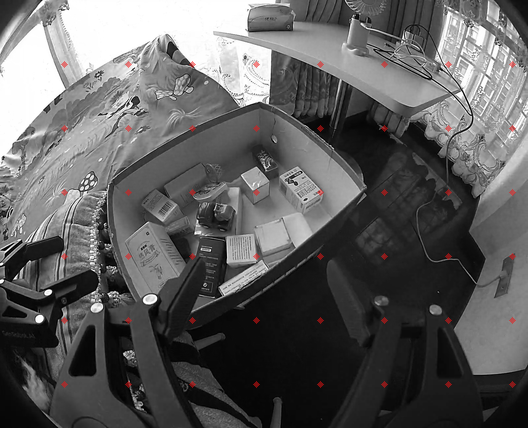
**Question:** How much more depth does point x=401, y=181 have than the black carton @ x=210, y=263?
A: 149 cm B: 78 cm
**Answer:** B

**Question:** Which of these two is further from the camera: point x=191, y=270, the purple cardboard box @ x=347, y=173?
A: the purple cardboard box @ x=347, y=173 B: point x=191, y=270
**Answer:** A

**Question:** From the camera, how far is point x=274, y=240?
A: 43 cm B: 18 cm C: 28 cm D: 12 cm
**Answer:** C

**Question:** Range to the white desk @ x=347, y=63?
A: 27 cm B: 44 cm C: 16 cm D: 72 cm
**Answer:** A

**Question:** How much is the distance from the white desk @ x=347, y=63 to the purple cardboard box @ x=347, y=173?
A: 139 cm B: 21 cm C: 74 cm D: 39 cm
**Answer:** B

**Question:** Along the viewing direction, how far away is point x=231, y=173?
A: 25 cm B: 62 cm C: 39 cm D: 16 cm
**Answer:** C

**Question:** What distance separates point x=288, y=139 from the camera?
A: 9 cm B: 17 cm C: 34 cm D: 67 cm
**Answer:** C

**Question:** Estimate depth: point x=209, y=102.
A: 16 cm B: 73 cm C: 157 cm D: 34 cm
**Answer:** D

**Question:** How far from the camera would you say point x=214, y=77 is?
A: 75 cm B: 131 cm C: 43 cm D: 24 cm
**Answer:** A

